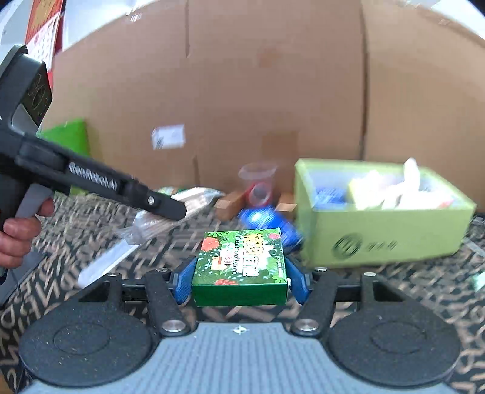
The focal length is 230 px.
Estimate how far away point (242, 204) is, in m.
0.421
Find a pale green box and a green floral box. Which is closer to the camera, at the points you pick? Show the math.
Pale green box: at (349, 237), depth ~ 23.7 cm
Green floral box: at (239, 268), depth ~ 11.1 cm
Depths: 11.1 < 23.7
Closer to the camera: green floral box
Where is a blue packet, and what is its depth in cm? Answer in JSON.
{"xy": [253, 218], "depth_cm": 35.4}
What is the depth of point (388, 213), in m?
0.215
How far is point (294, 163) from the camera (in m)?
0.415
